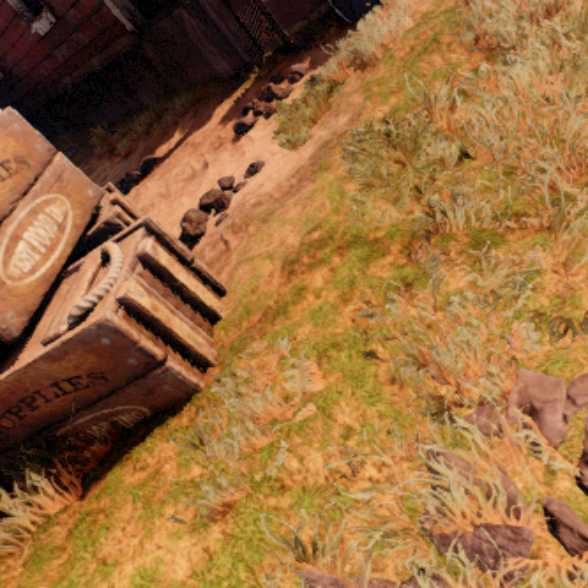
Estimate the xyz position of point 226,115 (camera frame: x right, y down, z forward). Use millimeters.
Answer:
(-607, -1671, 5263)

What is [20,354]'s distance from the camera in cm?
237

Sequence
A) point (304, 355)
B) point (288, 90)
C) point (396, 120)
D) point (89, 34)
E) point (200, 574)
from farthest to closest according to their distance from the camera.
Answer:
point (89, 34)
point (288, 90)
point (396, 120)
point (304, 355)
point (200, 574)

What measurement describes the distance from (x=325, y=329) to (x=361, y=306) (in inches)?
6.8

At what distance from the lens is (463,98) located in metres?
2.74

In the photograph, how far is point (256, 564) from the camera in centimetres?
165

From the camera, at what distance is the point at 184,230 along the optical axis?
3524mm

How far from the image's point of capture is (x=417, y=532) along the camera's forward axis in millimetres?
1597

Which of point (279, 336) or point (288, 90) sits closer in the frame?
point (279, 336)

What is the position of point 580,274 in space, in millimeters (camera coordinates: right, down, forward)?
(1008, -71, 1910)

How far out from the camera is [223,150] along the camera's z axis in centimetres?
456

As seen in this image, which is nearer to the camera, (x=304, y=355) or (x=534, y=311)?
(x=534, y=311)

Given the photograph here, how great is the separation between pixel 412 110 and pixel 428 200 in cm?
78

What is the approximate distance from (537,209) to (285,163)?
1776 millimetres

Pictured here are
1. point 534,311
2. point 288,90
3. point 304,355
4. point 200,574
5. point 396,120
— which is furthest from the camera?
point 288,90

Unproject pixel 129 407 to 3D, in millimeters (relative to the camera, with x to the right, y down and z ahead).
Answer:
(-639, 441, 2311)

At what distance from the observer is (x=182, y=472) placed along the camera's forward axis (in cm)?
194

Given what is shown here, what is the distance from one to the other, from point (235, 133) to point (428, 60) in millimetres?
1932

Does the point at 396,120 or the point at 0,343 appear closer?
the point at 0,343

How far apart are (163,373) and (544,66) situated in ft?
6.67

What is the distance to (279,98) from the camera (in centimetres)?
448

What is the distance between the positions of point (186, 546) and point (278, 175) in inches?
86.5

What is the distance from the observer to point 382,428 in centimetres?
182
